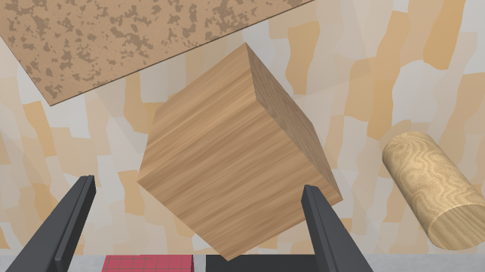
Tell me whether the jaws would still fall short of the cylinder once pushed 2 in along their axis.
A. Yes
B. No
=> B
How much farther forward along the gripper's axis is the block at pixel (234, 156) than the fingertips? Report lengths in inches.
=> 0.4 in
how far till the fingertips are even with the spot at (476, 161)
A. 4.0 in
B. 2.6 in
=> B
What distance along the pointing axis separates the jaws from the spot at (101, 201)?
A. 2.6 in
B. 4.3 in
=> A
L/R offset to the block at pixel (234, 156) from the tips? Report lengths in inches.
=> 0.5 in to the right
